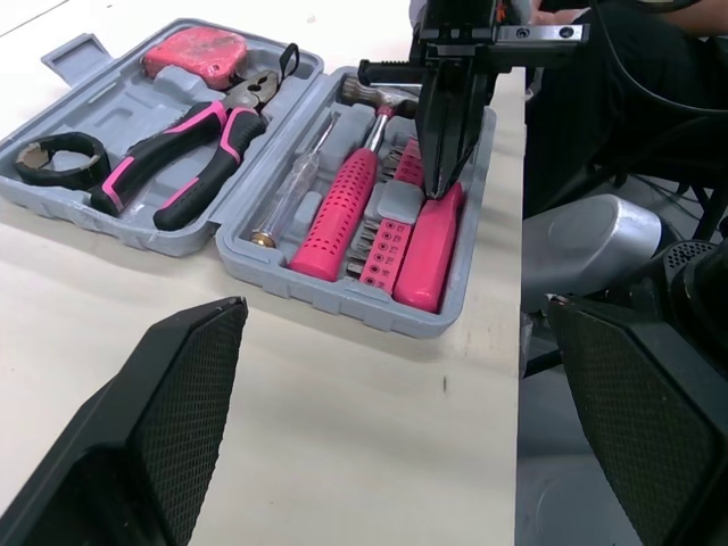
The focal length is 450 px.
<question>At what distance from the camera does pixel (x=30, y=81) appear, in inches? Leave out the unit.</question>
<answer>11.9</answer>
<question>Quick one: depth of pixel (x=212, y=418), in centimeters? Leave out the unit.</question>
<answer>8.2</answer>
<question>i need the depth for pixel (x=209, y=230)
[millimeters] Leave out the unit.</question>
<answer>222</answer>
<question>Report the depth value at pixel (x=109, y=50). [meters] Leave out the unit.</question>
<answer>0.340</answer>
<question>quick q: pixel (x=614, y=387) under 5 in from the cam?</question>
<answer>Yep</answer>
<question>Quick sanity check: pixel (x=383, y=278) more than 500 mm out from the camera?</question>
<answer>Nope</answer>
